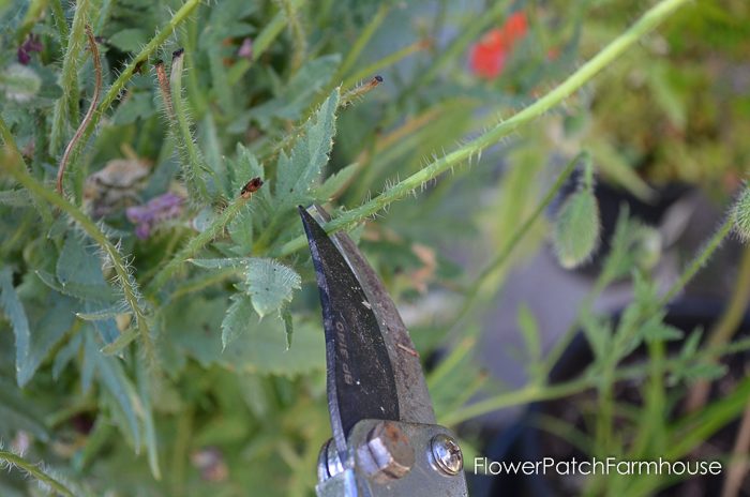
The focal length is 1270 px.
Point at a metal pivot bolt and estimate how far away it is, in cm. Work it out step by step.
Location: (387, 452)
Endpoints: (385, 421), (387, 479)
Size in the image = √((387 − 385)² + (479 − 421)²) = 58 px
Real size ≈ 1.2 cm
Depth = focal length × real size ÷ size in the image = 1270 × 1.2 ÷ 58 = 26.3 cm
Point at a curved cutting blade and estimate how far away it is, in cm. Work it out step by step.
Location: (362, 339)
Endpoints: (317, 206), (388, 418)
Size in the image = √((388 − 317)² + (418 − 206)²) = 224 px
Real size ≈ 4.8 cm
Depth = focal length × real size ÷ size in the image = 1270 × 4.8 ÷ 224 = 27.2 cm
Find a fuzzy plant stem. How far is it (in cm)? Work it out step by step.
Location: (514, 242)
Endpoints: (448, 328), (581, 154)
Size in the image = √((581 − 448)² + (328 − 154)²) = 219 px
Real size ≈ 6.2 cm
Depth = focal length × real size ÷ size in the image = 1270 × 6.2 ÷ 219 = 36.0 cm
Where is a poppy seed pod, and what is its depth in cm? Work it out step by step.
Location: (576, 229)
Endpoints: (569, 268), (585, 190)
Size in the image = √((585 − 569)² + (268 − 190)²) = 80 px
Real size ≈ 2.1 cm
Depth = focal length × real size ÷ size in the image = 1270 × 2.1 ÷ 80 = 33.3 cm
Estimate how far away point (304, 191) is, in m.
0.28
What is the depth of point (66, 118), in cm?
28.8
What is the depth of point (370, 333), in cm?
27.4
